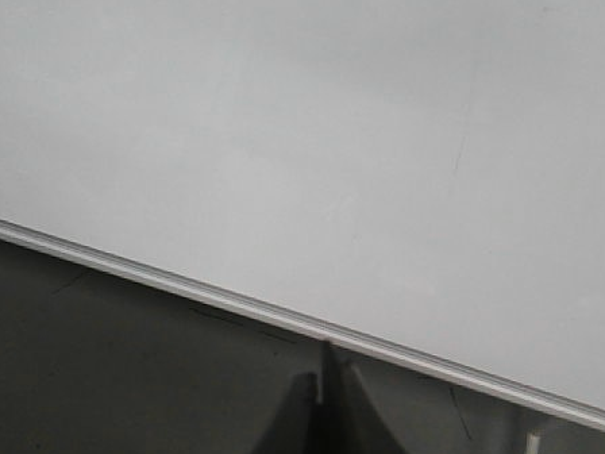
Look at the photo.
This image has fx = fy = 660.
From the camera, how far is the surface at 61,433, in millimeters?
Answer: 1119 millimeters
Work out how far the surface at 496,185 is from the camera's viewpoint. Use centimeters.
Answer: 39.7 centimeters
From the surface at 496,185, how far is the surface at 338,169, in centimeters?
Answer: 9.7 centimeters
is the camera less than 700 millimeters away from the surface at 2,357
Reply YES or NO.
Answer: NO
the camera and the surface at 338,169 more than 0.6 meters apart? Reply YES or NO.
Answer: NO
